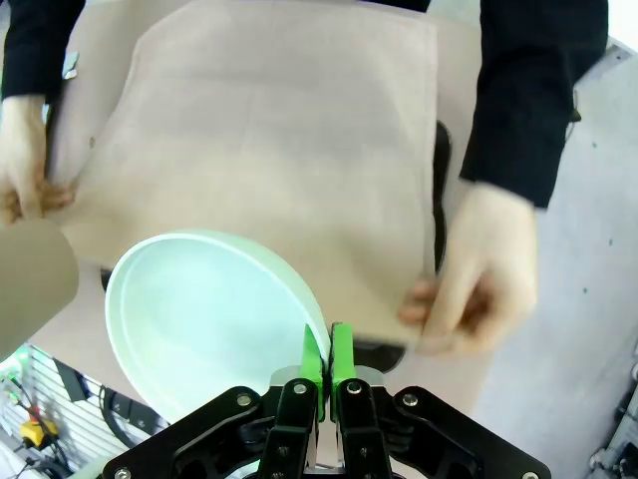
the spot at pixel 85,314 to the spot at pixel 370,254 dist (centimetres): 42
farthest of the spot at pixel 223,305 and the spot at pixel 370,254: spot at pixel 370,254
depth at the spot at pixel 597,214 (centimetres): 120
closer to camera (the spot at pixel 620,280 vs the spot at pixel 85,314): spot at pixel 85,314
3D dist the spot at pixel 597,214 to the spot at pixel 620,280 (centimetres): 33
